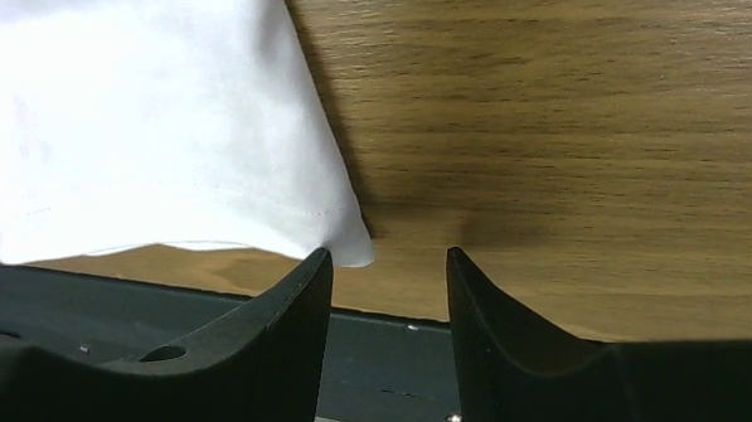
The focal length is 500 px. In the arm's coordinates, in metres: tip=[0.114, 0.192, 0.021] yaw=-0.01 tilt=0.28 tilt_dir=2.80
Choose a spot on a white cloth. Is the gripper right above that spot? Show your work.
White cloth: pixel (164, 121)
Where the gripper would land: (395, 233)
Error right in the image ≈ -0.065 m
Error up in the image ≈ 0.036 m
Image right, in the arm's axes = (cos(yaw), sin(yaw)) = (cos(-0.01), sin(-0.01)) = (1.000, -0.010)
Image up, in the arm's axes = (-sin(yaw), cos(yaw)) = (0.010, 1.000)
Move = error right × image right + error up × image up = -0.065 × (1.000, -0.010) + 0.036 × (0.010, 1.000) = (-0.065, 0.037) m
Goal = tip + move = (0.114, 0.192) + (-0.065, 0.037) = (0.049, 0.229) m
Distance to move = √((-0.065)² + 0.037²) = 0.075 m
Lined up (within 0.02 m)? 0.075 ≥ 0.02, so no
